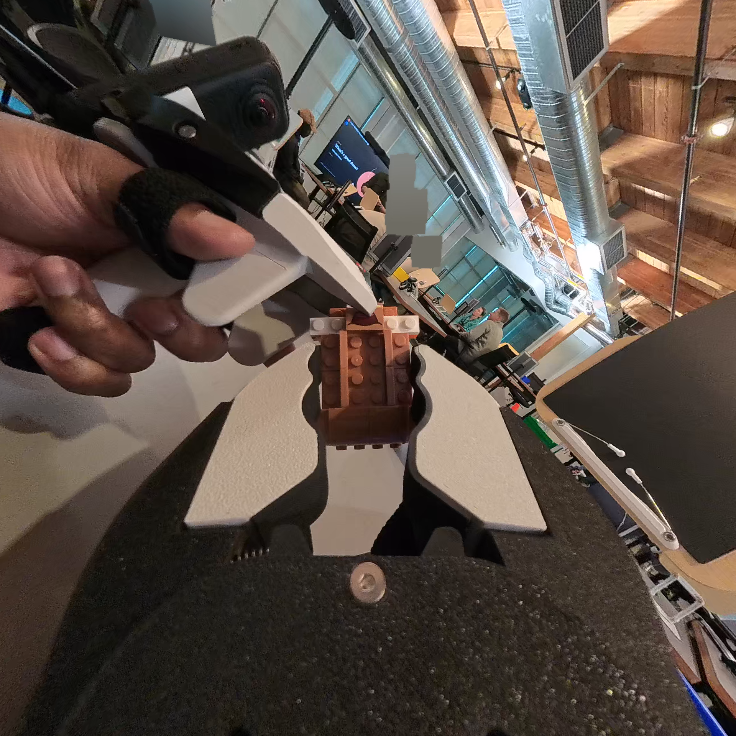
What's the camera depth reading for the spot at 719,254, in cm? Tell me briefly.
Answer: I'd say 348.3 cm.
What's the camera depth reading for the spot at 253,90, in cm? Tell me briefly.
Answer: I'd say 16.9 cm.
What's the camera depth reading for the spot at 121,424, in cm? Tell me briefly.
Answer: I'd say 18.4 cm.
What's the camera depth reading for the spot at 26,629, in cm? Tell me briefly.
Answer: I'd say 11.2 cm.
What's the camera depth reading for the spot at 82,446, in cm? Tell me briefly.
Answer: I'd say 16.3 cm.
